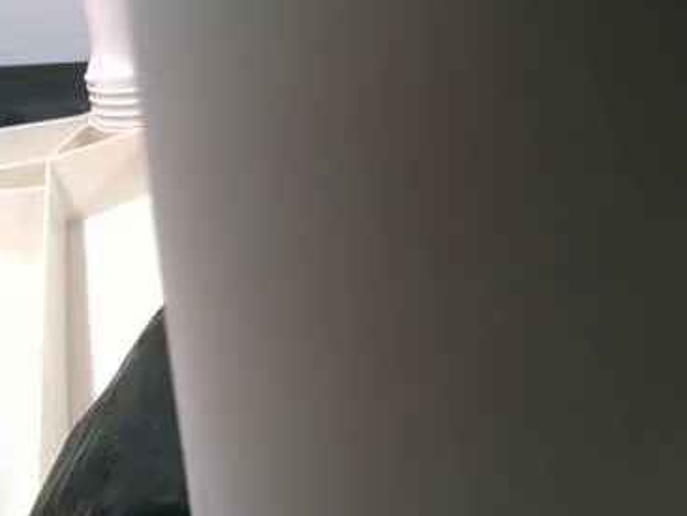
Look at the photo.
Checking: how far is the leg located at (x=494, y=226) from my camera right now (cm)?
6.4 centimetres

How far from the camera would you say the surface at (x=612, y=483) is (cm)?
7.4 centimetres

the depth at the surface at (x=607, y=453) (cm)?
7.3 centimetres

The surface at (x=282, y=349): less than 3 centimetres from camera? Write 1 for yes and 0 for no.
0

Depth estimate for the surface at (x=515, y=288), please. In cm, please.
6.6 centimetres

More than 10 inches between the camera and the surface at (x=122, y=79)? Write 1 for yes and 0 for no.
1

